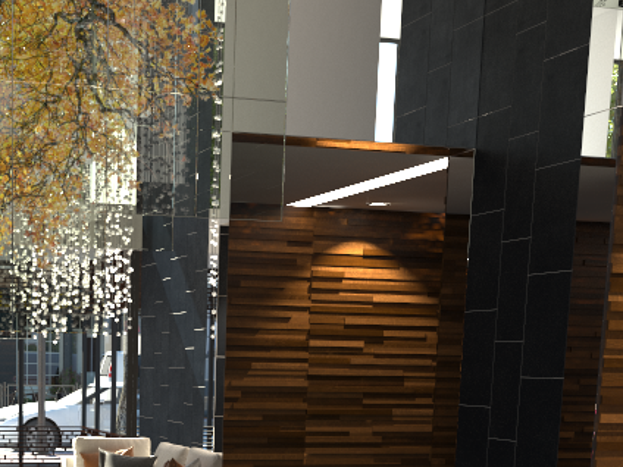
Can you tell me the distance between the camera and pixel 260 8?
666 cm

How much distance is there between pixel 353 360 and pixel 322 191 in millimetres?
1643

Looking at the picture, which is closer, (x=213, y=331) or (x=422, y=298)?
(x=213, y=331)

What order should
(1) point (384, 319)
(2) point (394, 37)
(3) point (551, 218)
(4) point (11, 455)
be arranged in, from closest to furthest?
(4) point (11, 455), (3) point (551, 218), (2) point (394, 37), (1) point (384, 319)

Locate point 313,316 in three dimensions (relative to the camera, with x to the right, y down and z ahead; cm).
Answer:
(3, 67, 1085)

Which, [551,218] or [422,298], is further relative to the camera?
[422,298]

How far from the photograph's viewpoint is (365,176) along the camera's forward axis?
9.28 m

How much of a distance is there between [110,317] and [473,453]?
92.3 inches

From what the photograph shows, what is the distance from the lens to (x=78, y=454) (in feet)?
23.1

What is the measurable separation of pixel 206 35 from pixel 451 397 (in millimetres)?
2821

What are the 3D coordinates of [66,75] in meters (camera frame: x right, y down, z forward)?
(-1.14, -0.72, 6.25)

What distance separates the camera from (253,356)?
10.6 metres

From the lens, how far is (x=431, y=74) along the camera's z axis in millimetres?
8060

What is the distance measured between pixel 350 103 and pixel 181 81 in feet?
5.25

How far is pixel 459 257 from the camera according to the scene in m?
8.18

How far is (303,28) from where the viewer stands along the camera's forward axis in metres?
7.76

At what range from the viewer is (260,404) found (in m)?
10.6

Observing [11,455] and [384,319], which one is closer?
[11,455]

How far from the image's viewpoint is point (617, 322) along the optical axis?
22.3 feet

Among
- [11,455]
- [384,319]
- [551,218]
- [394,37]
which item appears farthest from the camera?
[384,319]

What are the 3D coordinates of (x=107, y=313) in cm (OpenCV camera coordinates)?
(-112, 42, 717)

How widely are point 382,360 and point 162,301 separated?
407 cm

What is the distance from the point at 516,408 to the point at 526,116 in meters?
1.59
